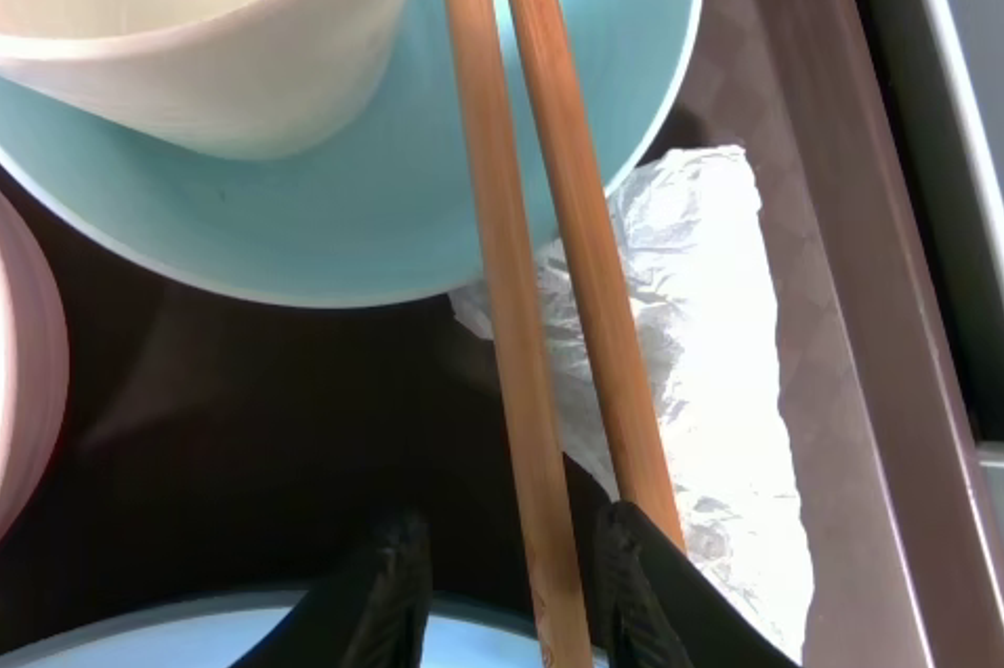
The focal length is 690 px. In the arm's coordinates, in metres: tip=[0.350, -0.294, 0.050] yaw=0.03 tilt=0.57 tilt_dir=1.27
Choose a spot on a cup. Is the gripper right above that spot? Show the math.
Cup: pixel (202, 26)
Going straight down, the gripper lands at: (451, 473)
Offset right in the picture ≈ -0.033 m
Offset up in the picture ≈ 0.053 m
Picture right, in the arm's axes = (cos(yaw), sin(yaw)) = (cos(0.03), sin(0.03)) = (1.000, 0.030)
Picture up, in the arm's axes = (-sin(yaw), cos(yaw)) = (-0.030, 1.000)
Move = offset right · picture right + offset up · picture up = -0.033 · (1.000, 0.030) + 0.053 · (-0.030, 1.000) = (-0.035, 0.052) m
New position = tip + move = (0.350, -0.294) + (-0.035, 0.052) = (0.315, -0.242) m
Distance to move = √((-0.035)² + 0.052²) = 0.063 m
Lined up (within 0.02 m)? 0.063 ≥ 0.02, so no
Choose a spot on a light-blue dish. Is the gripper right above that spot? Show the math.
Light-blue dish: pixel (335, 225)
Going straight down, the gripper lands at: (451, 473)
Offset right in the picture ≈ -0.025 m
Offset up in the picture ≈ 0.051 m
Picture right, in the arm's axes = (cos(yaw), sin(yaw)) = (cos(0.03), sin(0.03)) = (1.000, 0.030)
Picture up, in the arm's axes = (-sin(yaw), cos(yaw)) = (-0.030, 1.000)
Move = offset right · picture right + offset up · picture up = -0.025 · (1.000, 0.030) + 0.051 · (-0.030, 1.000) = (-0.027, 0.050) m
New position = tip + move = (0.350, -0.294) + (-0.027, 0.050) = (0.323, -0.244) m
Distance to move = √((-0.027)² + 0.050²) = 0.057 m
Lined up (within 0.02 m)? 0.057 ≥ 0.02, so no
